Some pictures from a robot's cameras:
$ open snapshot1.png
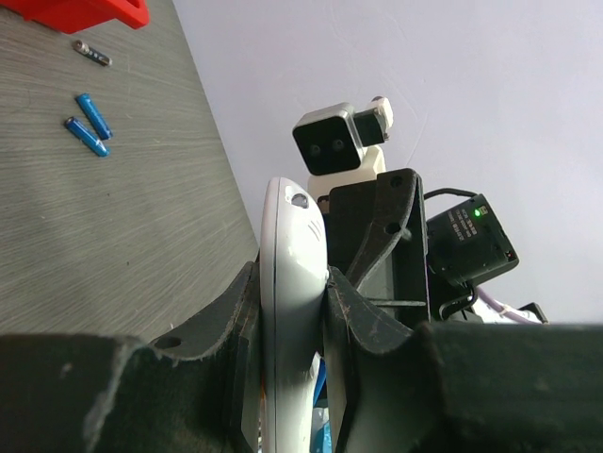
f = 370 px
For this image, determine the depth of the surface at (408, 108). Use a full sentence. The surface at (408, 108) has a depth from the camera of 66.6 centimetres.
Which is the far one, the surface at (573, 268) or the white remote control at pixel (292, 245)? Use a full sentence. Of the surface at (573, 268) and the white remote control at pixel (292, 245), the more remote from the camera is the surface at (573, 268).
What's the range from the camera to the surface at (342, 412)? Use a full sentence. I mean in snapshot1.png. The camera is separated from the surface at (342, 412) by 8.1 centimetres.
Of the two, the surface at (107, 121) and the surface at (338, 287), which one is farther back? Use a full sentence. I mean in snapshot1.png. Comparing the surface at (338, 287) and the surface at (107, 121), the more distant object is the surface at (107, 121).
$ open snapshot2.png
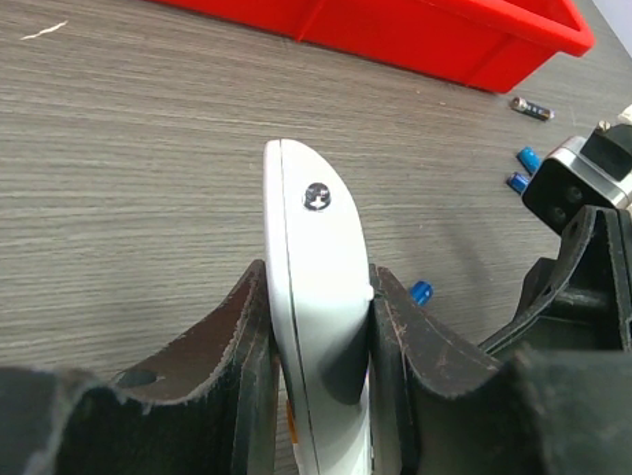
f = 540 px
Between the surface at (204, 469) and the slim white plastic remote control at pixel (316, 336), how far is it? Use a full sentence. The actual distance between the slim white plastic remote control at pixel (316, 336) and the surface at (204, 469) is close to 4.6 centimetres.
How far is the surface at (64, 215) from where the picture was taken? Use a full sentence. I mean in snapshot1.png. The photo places the surface at (64, 215) at a depth of 27.9 centimetres.
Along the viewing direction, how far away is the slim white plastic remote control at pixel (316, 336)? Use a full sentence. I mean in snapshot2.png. The depth at the slim white plastic remote control at pixel (316, 336) is 10.1 centimetres.
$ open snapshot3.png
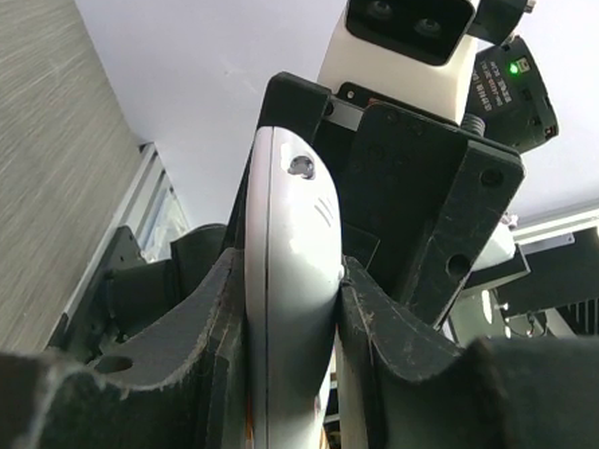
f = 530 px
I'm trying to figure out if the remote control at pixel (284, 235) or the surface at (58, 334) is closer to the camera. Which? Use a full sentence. In this photo, of the remote control at pixel (284, 235) and the surface at (58, 334), the one closer to the camera is the remote control at pixel (284, 235).
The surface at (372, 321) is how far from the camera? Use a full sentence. Relative to the camera, the surface at (372, 321) sits at a depth of 9.4 centimetres.
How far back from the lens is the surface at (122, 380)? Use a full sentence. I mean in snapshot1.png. The surface at (122, 380) sits 3.4 centimetres from the camera.
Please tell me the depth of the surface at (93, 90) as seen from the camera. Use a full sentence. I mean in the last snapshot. Measured from the camera, the surface at (93, 90) is 58.1 centimetres away.
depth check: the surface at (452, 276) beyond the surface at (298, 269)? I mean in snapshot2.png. yes
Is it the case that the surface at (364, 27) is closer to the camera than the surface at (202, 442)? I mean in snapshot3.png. no
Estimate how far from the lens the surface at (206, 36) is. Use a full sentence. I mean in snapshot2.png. The estimated depth of the surface at (206, 36) from the camera is 29.7 centimetres.
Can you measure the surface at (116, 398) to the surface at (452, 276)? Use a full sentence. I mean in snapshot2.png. The segment joining the surface at (116, 398) and the surface at (452, 276) has a length of 27.1 centimetres.
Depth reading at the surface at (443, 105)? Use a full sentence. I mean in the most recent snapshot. The surface at (443, 105) appears at a camera distance of 19.9 centimetres.
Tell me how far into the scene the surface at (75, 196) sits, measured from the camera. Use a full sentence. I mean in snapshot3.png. The surface at (75, 196) lies at roughly 48.3 centimetres from the camera.
